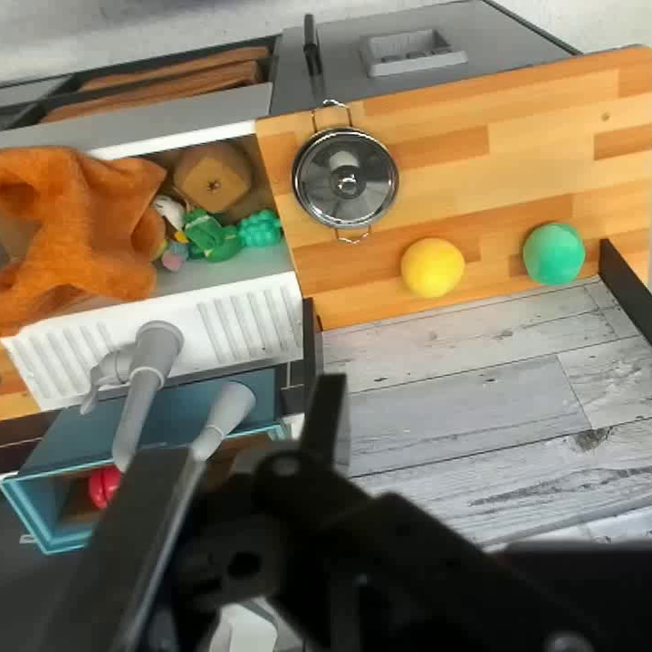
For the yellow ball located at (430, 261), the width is 6.7cm.
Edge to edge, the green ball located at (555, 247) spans 6.4cm.
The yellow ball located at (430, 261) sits 69.9cm from the camera.
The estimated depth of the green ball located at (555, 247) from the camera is 68.6cm.
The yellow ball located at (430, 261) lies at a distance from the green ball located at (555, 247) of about 13.0cm.
